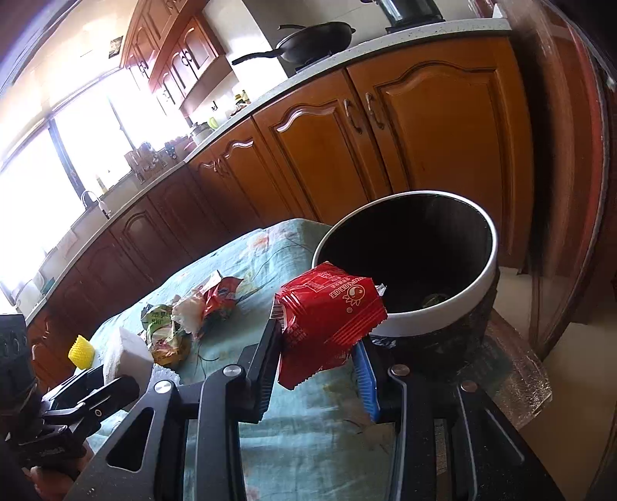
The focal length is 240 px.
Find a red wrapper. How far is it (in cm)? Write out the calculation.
Position in the image: (328, 320)
Edge pixels: (283, 341), (377, 288)
Size in pixels = sqrt((377 - 283)^2 + (341 - 288)^2) = 108 px
Real size ≈ 5.0 cm
Depth = focal length * real size / size in pixels = 240 * 5.0 / 108 = 11.1 cm
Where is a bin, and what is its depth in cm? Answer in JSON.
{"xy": [436, 308], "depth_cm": 15.2}
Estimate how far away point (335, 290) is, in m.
0.112
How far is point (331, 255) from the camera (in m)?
0.283
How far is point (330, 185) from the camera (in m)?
0.835
